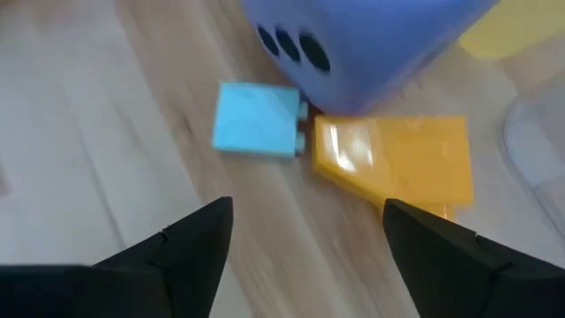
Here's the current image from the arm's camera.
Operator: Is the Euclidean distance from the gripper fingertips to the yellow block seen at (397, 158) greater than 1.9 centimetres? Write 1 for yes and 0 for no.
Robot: 1
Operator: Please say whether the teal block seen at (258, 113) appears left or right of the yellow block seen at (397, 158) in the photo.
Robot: Left
